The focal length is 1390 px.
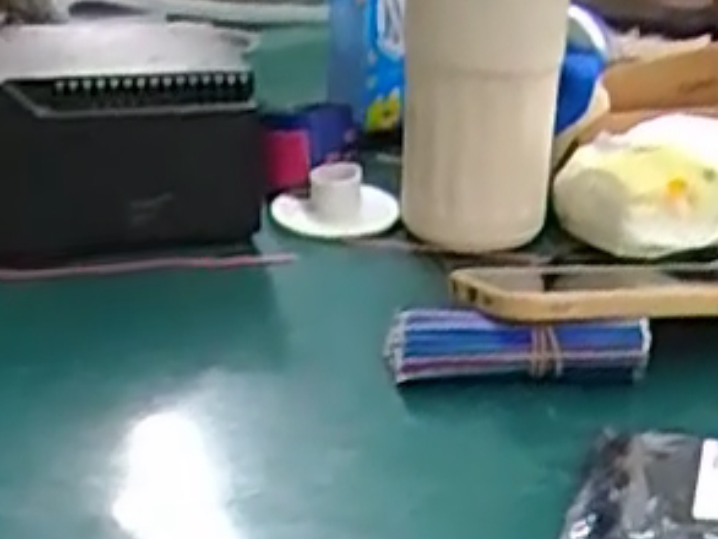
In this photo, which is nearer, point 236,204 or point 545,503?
point 545,503

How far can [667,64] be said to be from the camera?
0.759 metres

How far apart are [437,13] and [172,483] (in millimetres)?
271

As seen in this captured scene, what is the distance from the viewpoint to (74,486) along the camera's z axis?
48.1 centimetres

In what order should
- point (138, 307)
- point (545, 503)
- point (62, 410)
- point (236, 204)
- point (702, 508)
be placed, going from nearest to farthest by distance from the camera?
point (702, 508)
point (545, 503)
point (62, 410)
point (138, 307)
point (236, 204)

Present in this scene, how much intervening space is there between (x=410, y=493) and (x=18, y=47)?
0.315 m

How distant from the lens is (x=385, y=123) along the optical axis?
0.839m

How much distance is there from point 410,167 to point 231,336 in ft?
0.486

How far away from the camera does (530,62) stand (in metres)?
0.663

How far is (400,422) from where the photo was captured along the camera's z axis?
1.745 ft

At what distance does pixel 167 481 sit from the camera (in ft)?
1.581

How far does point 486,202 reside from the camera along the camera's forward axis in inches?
26.53

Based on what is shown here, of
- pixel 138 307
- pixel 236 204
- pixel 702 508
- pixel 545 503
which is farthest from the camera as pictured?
pixel 236 204

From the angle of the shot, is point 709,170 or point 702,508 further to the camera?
point 709,170

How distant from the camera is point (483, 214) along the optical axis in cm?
67.5

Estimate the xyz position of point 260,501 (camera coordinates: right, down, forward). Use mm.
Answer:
(-33, 78, 474)

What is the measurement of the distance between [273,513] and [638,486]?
0.399 ft

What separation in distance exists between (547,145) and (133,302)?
0.214m

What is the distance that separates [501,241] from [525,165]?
41mm

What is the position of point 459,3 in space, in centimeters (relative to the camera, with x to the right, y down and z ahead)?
(4.7, -12.4, 65.4)

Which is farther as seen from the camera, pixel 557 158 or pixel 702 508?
pixel 557 158

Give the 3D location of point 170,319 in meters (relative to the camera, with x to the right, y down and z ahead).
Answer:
(-0.080, 0.021, 0.600)

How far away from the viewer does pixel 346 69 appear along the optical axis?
85.0cm
